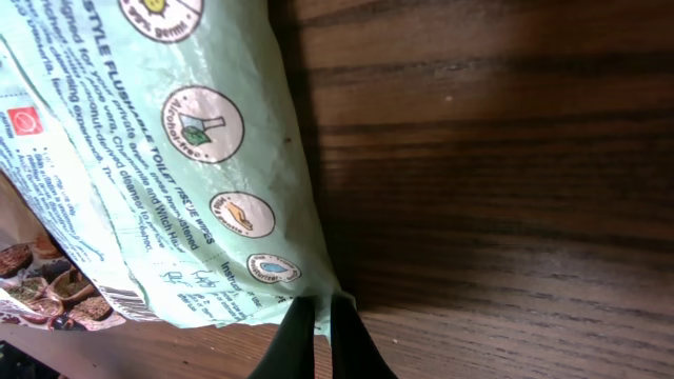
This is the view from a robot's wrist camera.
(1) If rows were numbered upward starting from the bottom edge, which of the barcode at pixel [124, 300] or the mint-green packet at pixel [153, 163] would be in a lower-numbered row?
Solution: the barcode
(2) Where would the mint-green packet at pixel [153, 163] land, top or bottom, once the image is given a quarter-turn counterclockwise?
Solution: bottom
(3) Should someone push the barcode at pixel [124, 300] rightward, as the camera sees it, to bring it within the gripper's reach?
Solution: yes
